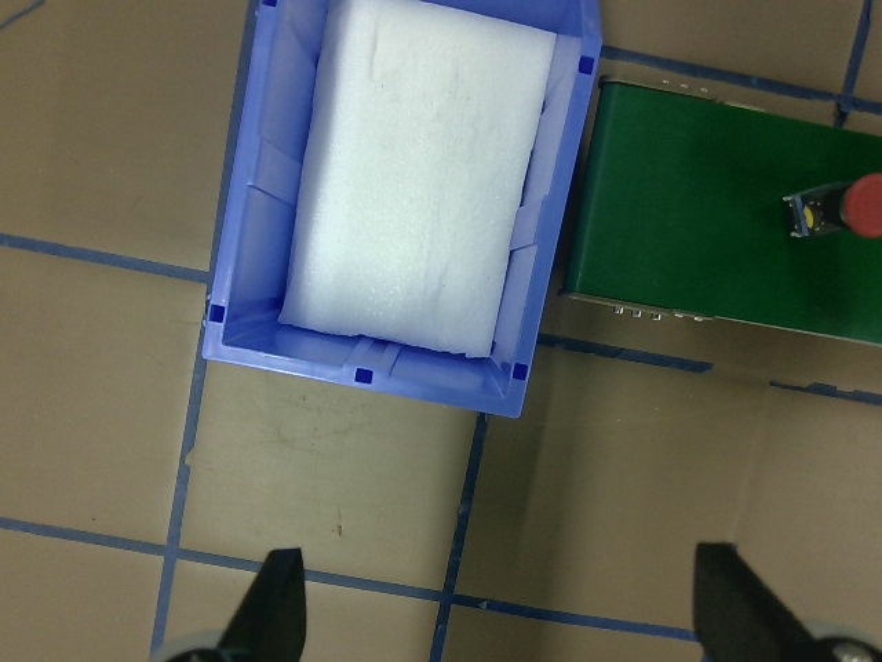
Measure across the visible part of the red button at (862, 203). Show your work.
Actual size ≈ 3.7 cm
Edge pixels: (862, 177), (862, 236)
Size in pixels = 236 − 177 = 59 px
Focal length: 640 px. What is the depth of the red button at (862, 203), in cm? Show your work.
Distance = focal length × actual size / size in pixels = 640 × 3.7 / 59 = 40.1 cm
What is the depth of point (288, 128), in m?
0.439
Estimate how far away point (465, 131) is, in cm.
48.7
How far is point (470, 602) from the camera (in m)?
0.558
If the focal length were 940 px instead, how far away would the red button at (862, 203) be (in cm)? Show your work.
Distance = focal length × actual size / size in pixels = 940 × 3.7 / 59 = 58.9 cm
